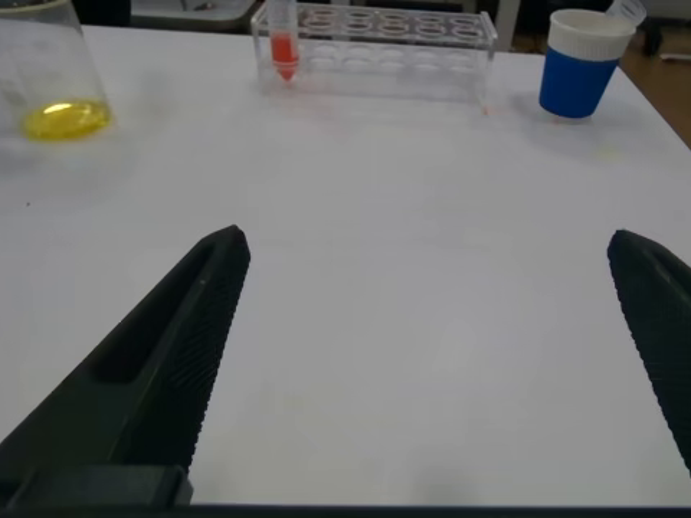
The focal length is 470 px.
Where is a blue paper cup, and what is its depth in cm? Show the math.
Location: (590, 35)
Edges: (546, 58), (614, 70)
Size in pixels = sqrt((614 - 546)**2 + (70 - 58)**2) = 69 px
Physical size ~ 6.5 cm
Distance from the camera = focal length * physical size / size in pixels = 470 * 6.5 / 69 = 44.3 cm
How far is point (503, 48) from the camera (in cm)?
172.7
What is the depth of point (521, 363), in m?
0.274
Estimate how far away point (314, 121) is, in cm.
46.3
